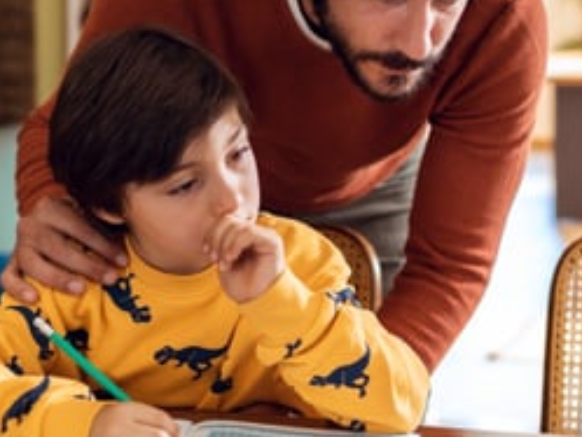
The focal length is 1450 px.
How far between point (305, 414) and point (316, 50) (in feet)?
1.63

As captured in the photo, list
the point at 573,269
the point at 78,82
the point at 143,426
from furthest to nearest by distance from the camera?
the point at 573,269
the point at 78,82
the point at 143,426

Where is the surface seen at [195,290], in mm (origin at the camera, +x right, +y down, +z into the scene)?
(-94, 71, 1421)

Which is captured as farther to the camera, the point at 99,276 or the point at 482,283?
the point at 482,283

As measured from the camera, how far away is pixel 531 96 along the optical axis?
5.71ft

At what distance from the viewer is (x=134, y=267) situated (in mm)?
1427

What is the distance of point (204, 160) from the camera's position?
1.34 meters

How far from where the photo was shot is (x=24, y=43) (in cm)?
392

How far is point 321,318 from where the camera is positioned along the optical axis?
51.9 inches

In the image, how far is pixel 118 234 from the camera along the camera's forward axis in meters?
1.44

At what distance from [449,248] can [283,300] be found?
1.51 feet

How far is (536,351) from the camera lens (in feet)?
14.9

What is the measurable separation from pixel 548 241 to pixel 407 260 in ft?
15.2

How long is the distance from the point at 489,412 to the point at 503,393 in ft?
0.65

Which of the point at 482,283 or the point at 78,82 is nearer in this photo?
the point at 78,82

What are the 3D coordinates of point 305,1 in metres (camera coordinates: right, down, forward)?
(0.02, -0.25, 1.67)

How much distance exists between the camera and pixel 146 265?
1430mm

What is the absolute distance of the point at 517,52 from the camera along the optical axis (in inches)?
67.6

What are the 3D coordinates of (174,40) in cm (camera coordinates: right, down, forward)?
(-11, -17, 140)

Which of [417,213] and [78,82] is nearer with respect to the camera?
[78,82]

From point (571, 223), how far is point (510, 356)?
2.39 m

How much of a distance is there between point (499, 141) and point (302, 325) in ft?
1.68

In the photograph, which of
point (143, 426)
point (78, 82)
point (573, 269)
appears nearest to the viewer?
point (143, 426)
